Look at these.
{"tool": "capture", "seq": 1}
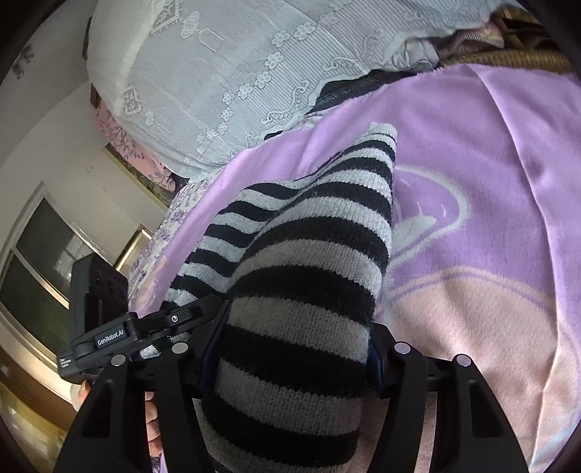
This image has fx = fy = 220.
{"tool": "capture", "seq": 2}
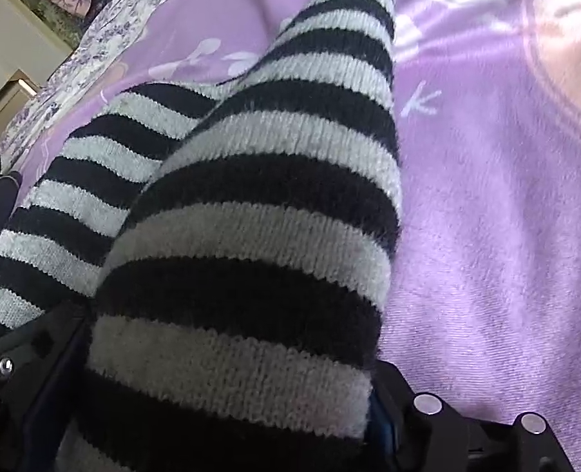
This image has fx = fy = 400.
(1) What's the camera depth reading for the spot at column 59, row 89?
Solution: Approximately 69.8 centimetres
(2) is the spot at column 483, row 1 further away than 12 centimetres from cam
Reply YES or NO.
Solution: YES
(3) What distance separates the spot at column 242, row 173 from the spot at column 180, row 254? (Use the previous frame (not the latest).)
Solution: Approximately 20.1 centimetres
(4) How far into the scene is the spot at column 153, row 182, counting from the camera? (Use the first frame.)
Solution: Approximately 135.5 centimetres
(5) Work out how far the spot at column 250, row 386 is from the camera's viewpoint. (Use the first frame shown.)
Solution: Approximately 6.8 centimetres
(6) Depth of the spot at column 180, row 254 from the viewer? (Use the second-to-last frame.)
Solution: Approximately 40.1 centimetres
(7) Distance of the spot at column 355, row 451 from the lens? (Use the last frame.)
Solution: Approximately 8.0 centimetres
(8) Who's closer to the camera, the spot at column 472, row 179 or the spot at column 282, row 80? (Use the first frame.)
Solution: The spot at column 472, row 179
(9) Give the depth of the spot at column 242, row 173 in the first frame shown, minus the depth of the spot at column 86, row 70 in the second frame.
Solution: -24.2 centimetres
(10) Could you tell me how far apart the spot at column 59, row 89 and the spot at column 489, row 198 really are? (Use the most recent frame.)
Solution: Approximately 84.9 centimetres
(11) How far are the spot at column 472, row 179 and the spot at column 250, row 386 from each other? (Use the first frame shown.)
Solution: Approximately 17.2 centimetres
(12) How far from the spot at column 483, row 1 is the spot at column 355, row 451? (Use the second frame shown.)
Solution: Approximately 22.1 centimetres
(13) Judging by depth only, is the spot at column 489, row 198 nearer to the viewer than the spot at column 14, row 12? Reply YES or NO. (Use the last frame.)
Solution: YES
